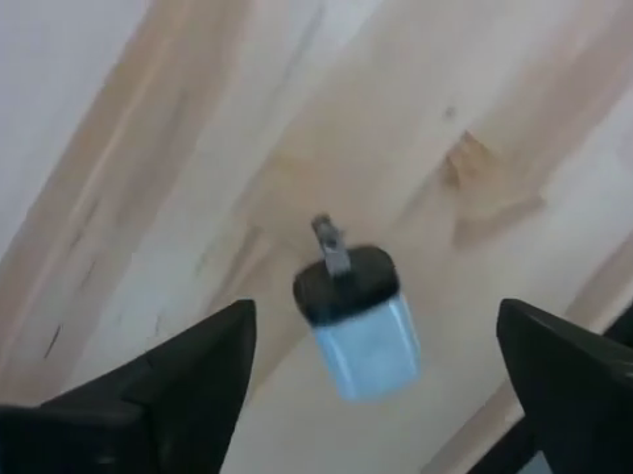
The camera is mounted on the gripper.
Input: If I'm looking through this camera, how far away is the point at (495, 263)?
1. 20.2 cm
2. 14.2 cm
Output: 2
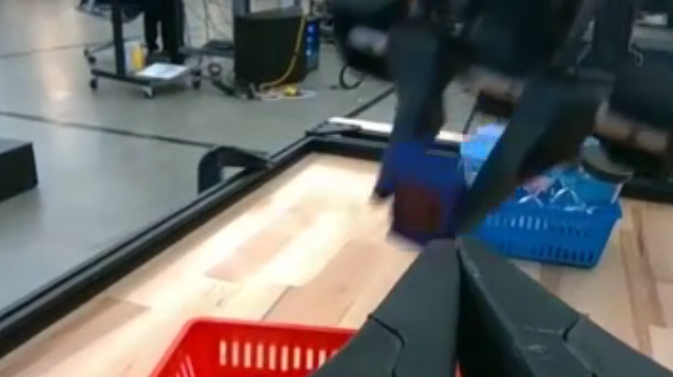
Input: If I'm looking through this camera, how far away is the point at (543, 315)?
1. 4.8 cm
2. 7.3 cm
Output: 2
